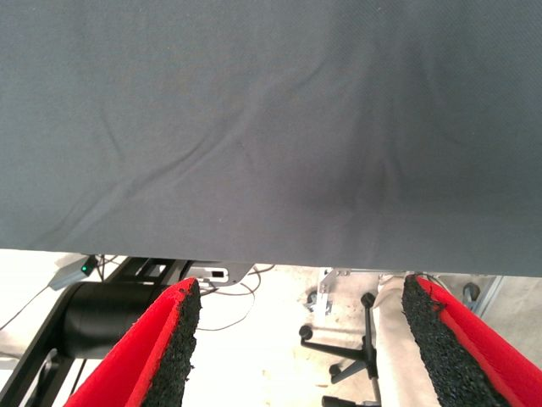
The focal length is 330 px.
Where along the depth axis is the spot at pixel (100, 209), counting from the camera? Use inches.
Close to 8.5 inches.
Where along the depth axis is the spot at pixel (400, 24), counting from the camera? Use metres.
Maybe 0.150 metres.
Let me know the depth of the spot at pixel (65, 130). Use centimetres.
18.7 centimetres, roughly.
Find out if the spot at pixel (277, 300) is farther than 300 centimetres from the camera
no
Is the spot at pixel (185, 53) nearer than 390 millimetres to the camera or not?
yes
